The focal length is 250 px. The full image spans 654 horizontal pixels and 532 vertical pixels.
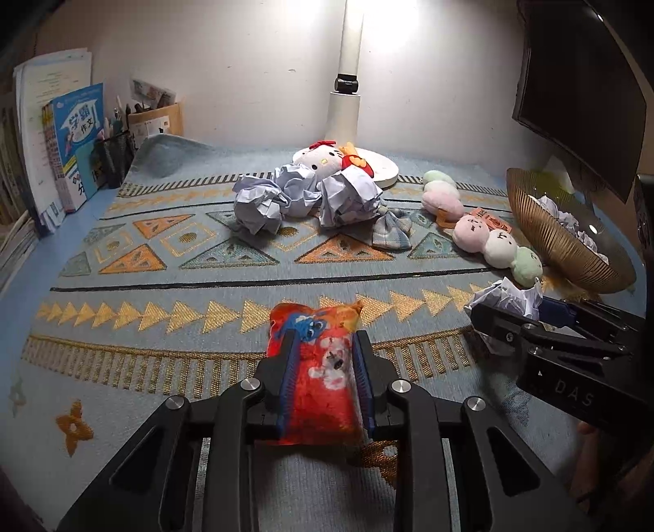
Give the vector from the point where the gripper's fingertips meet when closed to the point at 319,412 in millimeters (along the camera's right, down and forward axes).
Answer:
(-2, 23, -37)

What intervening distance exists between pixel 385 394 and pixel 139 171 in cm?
41.8

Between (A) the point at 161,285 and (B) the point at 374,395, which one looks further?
(A) the point at 161,285

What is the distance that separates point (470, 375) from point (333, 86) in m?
0.430

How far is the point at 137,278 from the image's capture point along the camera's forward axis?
0.170 m

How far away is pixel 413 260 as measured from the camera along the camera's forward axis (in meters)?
0.210

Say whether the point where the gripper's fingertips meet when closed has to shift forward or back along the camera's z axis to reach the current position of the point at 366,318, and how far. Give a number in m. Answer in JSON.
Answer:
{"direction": "forward", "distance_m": 0.033}

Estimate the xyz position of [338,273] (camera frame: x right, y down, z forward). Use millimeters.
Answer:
(11, 0, 192)

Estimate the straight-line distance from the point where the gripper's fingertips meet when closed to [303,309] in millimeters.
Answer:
22

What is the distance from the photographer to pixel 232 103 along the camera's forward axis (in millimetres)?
326

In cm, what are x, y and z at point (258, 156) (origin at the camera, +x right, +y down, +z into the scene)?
(-10.8, -19.3, 37.3)

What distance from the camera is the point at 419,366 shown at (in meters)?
0.138

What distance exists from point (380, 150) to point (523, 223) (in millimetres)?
287

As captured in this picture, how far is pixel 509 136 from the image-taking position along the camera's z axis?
39.5 cm

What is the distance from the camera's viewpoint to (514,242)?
20.1 cm

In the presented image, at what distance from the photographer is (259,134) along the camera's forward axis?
0.372 metres

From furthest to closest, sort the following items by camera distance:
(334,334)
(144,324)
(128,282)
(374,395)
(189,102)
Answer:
(189,102) → (128,282) → (144,324) → (334,334) → (374,395)

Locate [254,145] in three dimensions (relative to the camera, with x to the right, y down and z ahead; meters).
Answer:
(-0.120, -0.221, 0.383)

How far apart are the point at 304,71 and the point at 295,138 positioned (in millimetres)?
124

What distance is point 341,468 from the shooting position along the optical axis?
9.5cm

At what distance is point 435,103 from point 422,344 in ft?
1.443

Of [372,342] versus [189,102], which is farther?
[189,102]

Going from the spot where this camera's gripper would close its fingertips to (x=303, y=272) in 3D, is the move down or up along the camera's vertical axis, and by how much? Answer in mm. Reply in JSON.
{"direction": "up", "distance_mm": 35}

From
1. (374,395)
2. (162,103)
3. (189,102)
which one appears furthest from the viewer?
(189,102)

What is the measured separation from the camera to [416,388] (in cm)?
7.4

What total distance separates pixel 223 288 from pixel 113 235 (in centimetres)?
18.1

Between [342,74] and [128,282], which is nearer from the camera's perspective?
[128,282]
